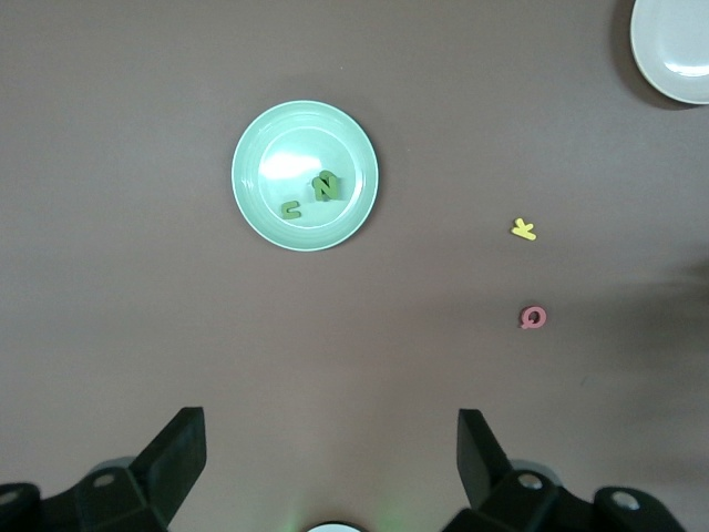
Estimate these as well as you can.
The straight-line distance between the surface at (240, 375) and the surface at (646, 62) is 0.704 meters.
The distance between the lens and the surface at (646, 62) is 0.541 meters.
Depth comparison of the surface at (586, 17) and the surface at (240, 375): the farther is the surface at (240, 375).
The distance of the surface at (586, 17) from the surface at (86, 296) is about 0.802 meters.
